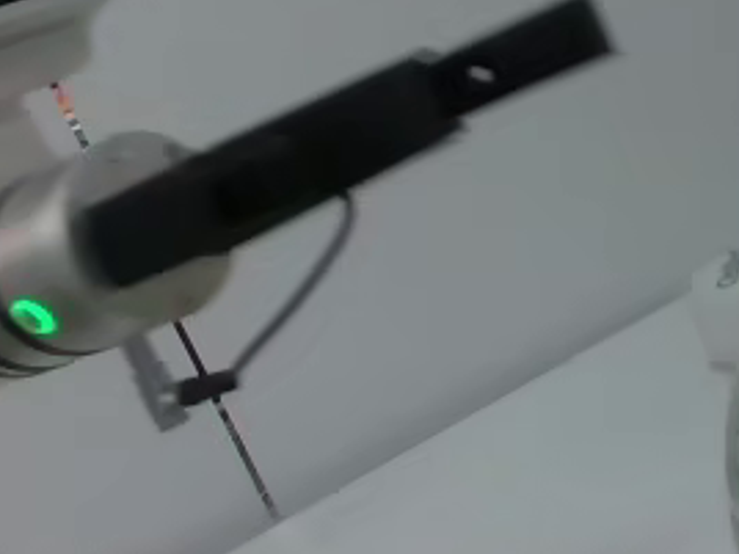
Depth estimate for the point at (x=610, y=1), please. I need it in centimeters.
92.3 cm.
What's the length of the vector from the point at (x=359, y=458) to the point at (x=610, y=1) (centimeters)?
29.1 cm.
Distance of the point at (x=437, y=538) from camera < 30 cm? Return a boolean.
False
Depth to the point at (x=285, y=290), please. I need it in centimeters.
91.4 cm.
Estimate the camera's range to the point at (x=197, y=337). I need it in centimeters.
90.8 cm.
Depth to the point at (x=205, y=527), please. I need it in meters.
0.923 m.
